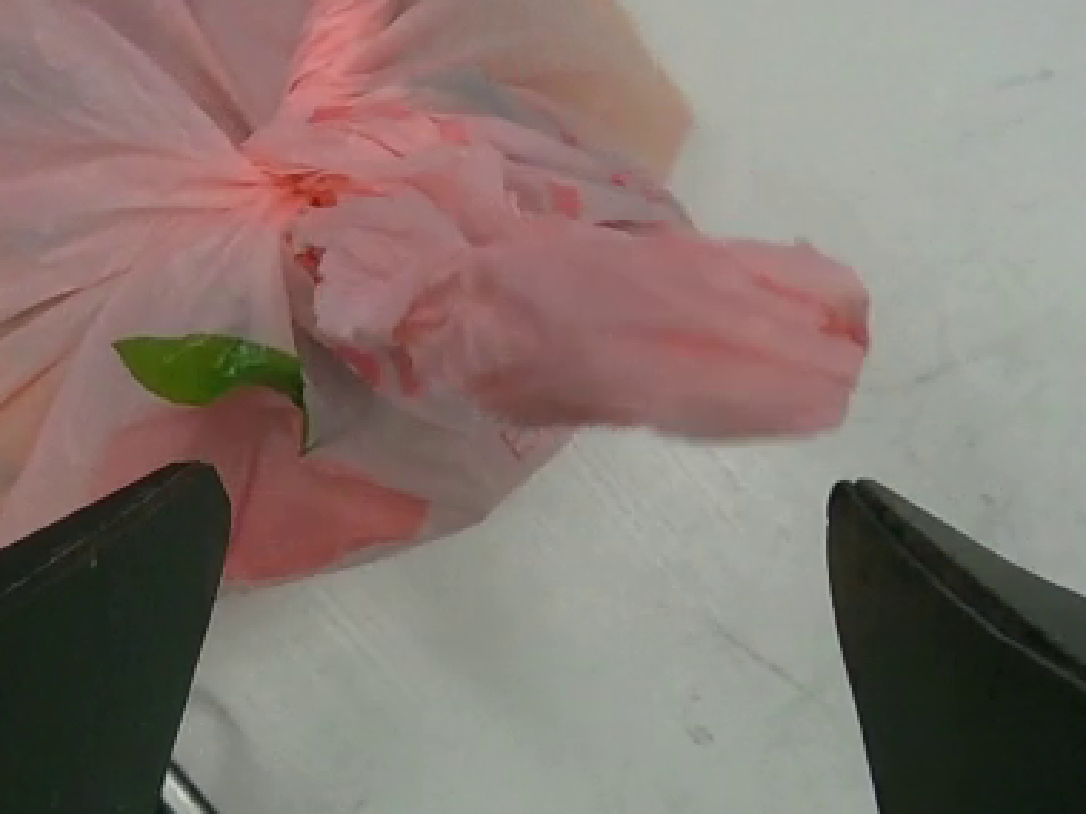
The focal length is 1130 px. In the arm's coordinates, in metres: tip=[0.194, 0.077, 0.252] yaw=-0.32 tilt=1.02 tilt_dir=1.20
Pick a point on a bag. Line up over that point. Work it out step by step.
Bag: at (252, 178)
Going straight down, the gripper lands at: (495, 511)
Offset right in the image ≈ -0.045 m
Offset up in the image ≈ 0.054 m
Image right, in the arm's axes = (cos(yaw), sin(yaw)) = (cos(-0.32), sin(-0.32)) = (0.949, -0.315)
Image up, in the arm's axes = (-sin(yaw), cos(yaw)) = (0.315, 0.949)
Move = offset right · image right + offset up · image up = -0.045 · (0.949, -0.315) + 0.054 · (0.315, 0.949) = (-0.026, 0.065) m
Goal = tip + move = (0.194, 0.077) + (-0.026, 0.065) = (0.168, 0.142) m
Distance to move = √((-0.026)² + 0.065²) = 0.070 m
Lined up to begin with (within 0.02 m)? 0.070 ≥ 0.02, so no
